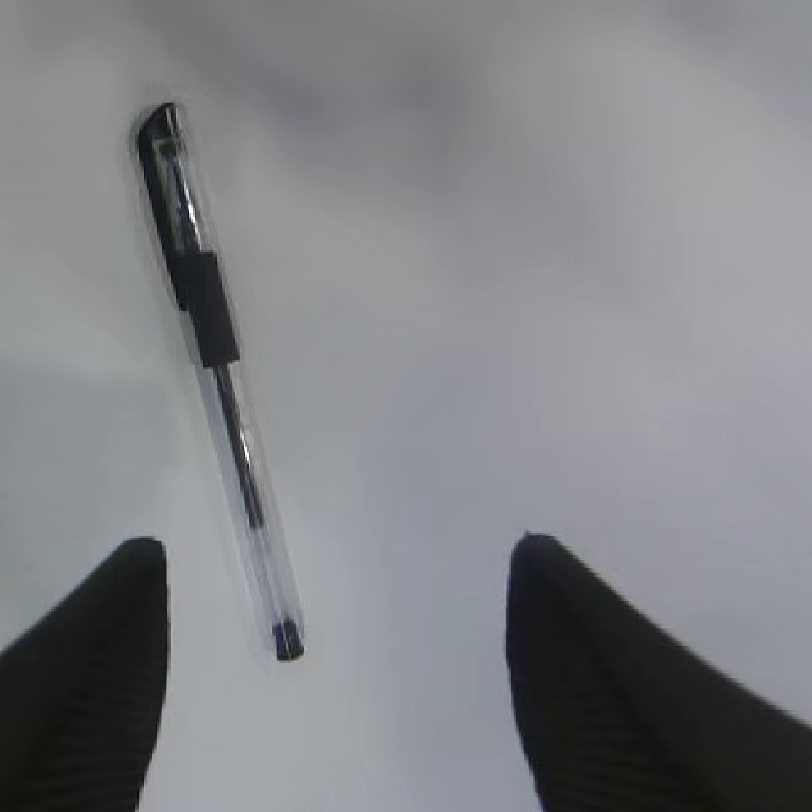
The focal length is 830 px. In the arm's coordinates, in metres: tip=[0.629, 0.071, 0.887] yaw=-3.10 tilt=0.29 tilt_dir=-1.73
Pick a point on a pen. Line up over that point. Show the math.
Pen: at (217, 366)
Going straight down, the gripper lands at: (310, 461)
Offset right in the picture ≈ -0.025 m
Offset up in the picture ≈ 0.026 m
Picture right, in the arm's axes = (cos(yaw), sin(yaw)) = (cos(-3.10), sin(-3.10)) = (-0.999, -0.042)
Picture up, in the arm's axes = (-sin(yaw), cos(yaw)) = (0.042, -0.999)
Move = offset right × picture right + offset up × picture up = -0.025 × (-0.999, -0.042) + 0.026 × (0.042, -0.999) = (0.026, -0.025) m
Goal = tip + move = (0.629, 0.071) + (0.026, -0.025) = (0.655, 0.046) m
Length of the move = √(0.026² + (-0.025)²) = 0.036 m
Already lined up (within 0.02 m)? 0.036 ≥ 0.02, so no
